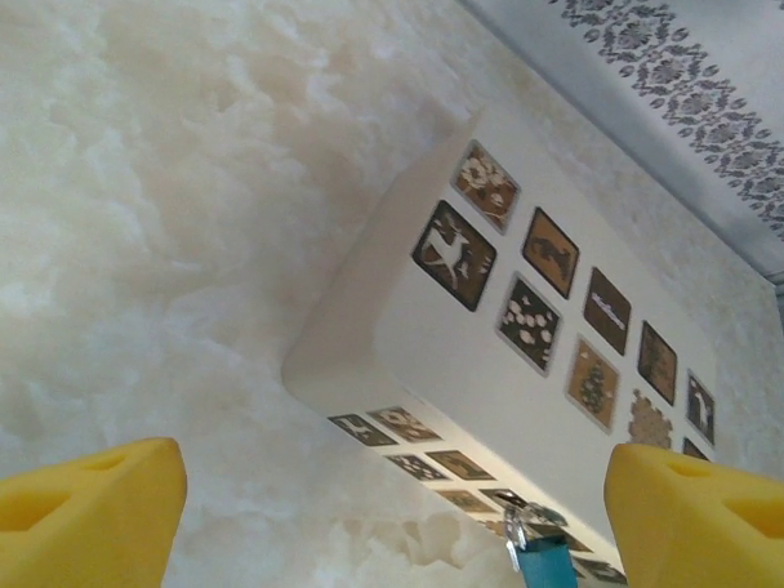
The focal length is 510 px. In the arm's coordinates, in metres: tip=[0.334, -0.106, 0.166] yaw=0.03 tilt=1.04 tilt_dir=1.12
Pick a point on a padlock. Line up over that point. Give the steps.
Padlock: pixel (544, 569)
Going straight down, the gripper lands at: (162, 484)
Error right in the picture: about 0.169 m
Error up in the picture: about -0.035 m
Picture right, in the arm's axes = (cos(yaw), sin(yaw)) = (cos(0.03), sin(0.03)) = (1.000, 0.030)
Picture up, in the arm's axes = (-sin(yaw), cos(yaw)) = (-0.030, 1.000)
Move = error right * picture right + error up * picture up = 0.169 * (1.000, 0.030) + (-0.035) * (-0.030, 1.000) = (0.170, -0.030) m
Target = tip + move = (0.334, -0.106) + (0.170, -0.030) = (0.504, -0.136) m
Distance to move = sqrt(0.170^2 + (-0.030)^2) = 0.173 m
Already lined up (within 0.02 m)? 0.173 >= 0.02, so no
